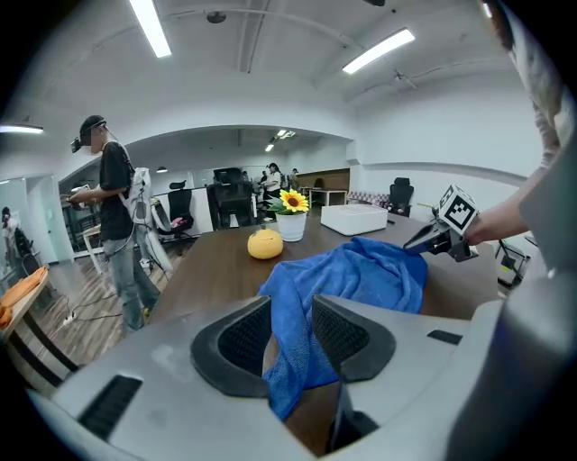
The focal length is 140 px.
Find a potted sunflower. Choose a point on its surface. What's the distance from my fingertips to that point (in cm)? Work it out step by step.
Where the fingertips would meet: at (300, 293), depth ≈ 11.0 cm
Potted sunflower: at (291, 209), depth ≈ 39.0 cm
Ahead = object depth - fingertip depth = 39.0 - 11.0 = 28.0 cm
Right of the fingertips ≈ -0.7 cm
Down from the fingertips ≈ -11.5 cm
Total distance = √(ahead² + right² + down²) = √(28.0² + (-0.7)² + (-11.5)²) = 30.3 cm
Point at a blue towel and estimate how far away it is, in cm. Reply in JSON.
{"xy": [373, 273], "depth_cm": 25.6}
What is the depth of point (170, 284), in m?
0.247
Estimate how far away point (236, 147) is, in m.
4.253
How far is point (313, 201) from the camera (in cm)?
507.4
